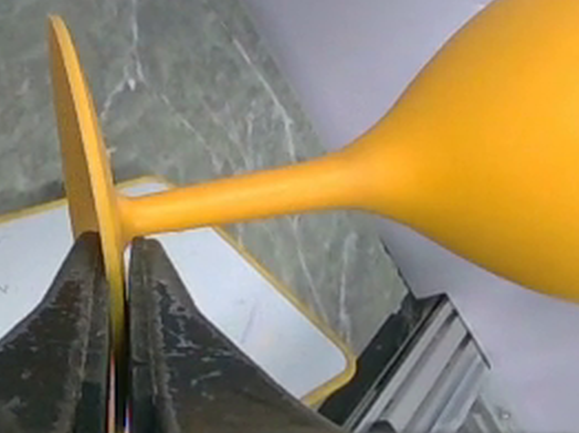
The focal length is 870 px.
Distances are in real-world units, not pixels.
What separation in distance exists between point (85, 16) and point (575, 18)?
594 millimetres

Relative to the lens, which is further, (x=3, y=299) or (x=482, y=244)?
(x=3, y=299)

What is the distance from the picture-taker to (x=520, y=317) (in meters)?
0.941

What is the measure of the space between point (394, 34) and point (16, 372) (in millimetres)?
801

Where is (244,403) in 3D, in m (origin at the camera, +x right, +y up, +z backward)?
(-0.004, -0.016, -0.076)

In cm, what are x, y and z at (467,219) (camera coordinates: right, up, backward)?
(3.1, 0.0, -16.3)

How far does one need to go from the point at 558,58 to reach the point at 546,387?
0.864m

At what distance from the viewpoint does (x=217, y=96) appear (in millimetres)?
787

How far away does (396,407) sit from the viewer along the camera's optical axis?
0.848 meters

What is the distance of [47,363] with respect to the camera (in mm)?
86

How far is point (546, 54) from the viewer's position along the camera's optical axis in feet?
0.503

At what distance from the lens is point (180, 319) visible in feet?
0.341

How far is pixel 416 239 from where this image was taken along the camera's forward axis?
0.955 metres

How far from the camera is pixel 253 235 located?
0.768 meters

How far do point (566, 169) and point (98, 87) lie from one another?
572mm
